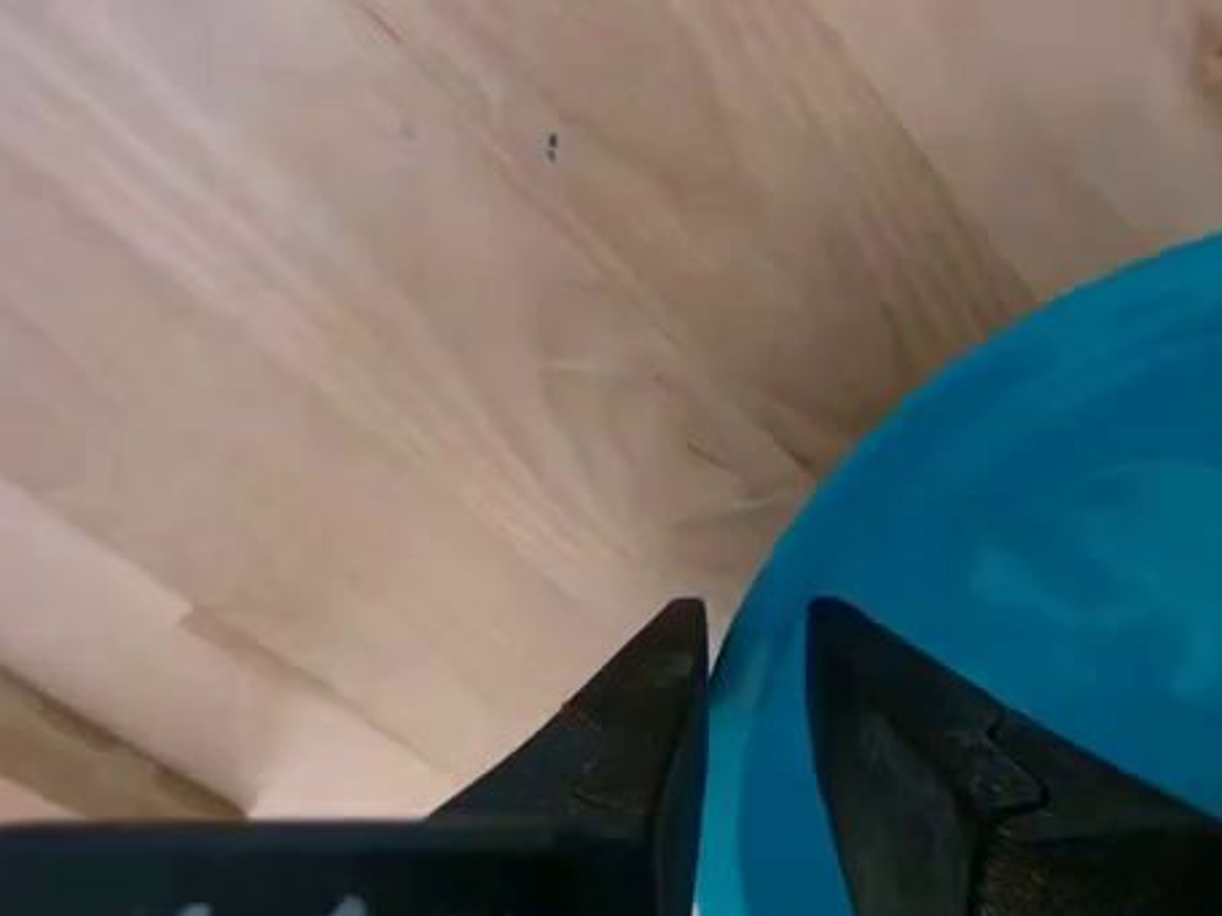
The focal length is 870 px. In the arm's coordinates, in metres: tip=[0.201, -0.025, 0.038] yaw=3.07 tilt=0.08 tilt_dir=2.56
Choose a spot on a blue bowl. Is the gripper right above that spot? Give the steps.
Blue bowl: at (1191, 514)
Where the gripper would land: (775, 643)
Offset right in the picture ~ 0.066 m
Offset up in the picture ~ 0.008 m
Picture right, in the arm's axes = (cos(yaw), sin(yaw)) = (cos(3.07), sin(3.07)) = (-0.997, 0.072)
Picture up, in the arm's axes = (-sin(yaw), cos(yaw)) = (-0.072, -0.997)
Move = offset right * picture right + offset up * picture up = 0.066 * (-0.997, 0.072) + 0.008 * (-0.072, -0.997) = (-0.066, -0.003) m
New position = tip + move = (0.201, -0.025) + (-0.066, -0.003) = (0.135, -0.028) m
Distance to move = sqrt((-0.066)**2 + (-0.003)**2) = 0.066 m
Lined up (within 0.02 m)? 0.066 >= 0.02, so no
